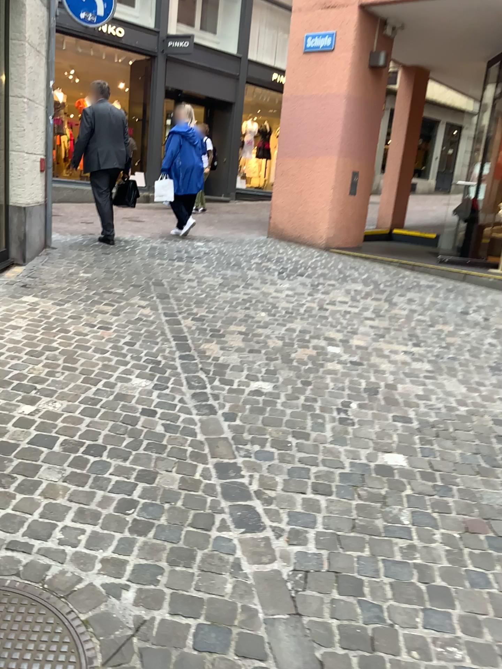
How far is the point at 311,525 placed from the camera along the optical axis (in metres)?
2.12

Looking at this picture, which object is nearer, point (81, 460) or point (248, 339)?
point (81, 460)

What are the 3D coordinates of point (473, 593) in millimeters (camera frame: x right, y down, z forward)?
(737, 879, 1847)

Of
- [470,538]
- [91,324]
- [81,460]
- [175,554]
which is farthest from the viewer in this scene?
[91,324]

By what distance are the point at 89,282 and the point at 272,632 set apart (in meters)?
3.73

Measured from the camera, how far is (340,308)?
4832 mm

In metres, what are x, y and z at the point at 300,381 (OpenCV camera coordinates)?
(0.30, 0.32, 3.32)

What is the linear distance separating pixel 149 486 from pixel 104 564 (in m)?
0.44

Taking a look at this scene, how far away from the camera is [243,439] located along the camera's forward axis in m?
2.67

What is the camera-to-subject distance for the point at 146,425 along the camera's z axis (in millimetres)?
2660

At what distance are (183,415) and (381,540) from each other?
1163 mm

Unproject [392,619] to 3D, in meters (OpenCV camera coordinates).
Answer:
(0.44, 0.90, 1.73)

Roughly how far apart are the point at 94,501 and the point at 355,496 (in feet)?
3.42

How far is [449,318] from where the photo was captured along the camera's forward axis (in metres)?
4.81

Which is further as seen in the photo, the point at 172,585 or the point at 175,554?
the point at 175,554

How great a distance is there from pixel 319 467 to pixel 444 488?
0.54 meters

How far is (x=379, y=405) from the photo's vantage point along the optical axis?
10.2 feet

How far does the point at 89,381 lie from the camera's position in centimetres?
300

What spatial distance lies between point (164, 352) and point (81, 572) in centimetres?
187

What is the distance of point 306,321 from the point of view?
4.41 meters

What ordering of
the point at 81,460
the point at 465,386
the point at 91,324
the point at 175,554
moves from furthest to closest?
the point at 91,324
the point at 465,386
the point at 81,460
the point at 175,554

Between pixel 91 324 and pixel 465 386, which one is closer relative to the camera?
pixel 465 386

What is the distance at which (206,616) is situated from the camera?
65.9 inches
